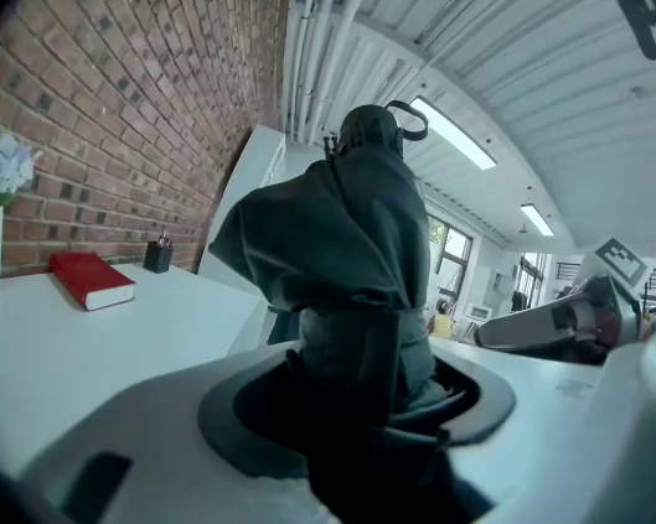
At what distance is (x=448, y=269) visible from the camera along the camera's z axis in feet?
12.394

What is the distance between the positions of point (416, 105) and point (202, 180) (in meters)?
1.767

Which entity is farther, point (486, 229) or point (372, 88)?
point (486, 229)

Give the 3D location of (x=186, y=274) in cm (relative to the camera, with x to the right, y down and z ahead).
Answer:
(-71.5, 6.9, 85.0)

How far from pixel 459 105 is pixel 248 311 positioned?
2.457 meters

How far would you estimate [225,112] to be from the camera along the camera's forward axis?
36.00 inches

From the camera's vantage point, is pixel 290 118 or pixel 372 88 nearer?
pixel 372 88

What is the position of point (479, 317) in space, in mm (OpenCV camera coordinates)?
(2742, 1088, 2726)

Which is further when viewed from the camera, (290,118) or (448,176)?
(448,176)

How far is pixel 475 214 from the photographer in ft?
10.576

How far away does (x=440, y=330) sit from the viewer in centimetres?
254.9

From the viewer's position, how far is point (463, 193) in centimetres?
273.1

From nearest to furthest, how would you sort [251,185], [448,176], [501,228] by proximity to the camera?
[251,185]
[448,176]
[501,228]

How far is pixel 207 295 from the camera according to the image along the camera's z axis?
0.733 meters

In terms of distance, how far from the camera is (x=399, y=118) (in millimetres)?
1775

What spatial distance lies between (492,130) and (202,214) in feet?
8.630

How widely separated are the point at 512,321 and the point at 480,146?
2.126m

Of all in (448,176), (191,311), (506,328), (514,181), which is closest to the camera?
(506,328)

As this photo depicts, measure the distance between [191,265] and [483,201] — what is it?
428.3 centimetres

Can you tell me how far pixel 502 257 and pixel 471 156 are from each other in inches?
153.33

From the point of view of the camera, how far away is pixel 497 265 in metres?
3.613

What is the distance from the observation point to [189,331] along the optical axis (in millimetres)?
454

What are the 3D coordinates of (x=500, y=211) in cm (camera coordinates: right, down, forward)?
(328.3, -95.3, 261.4)
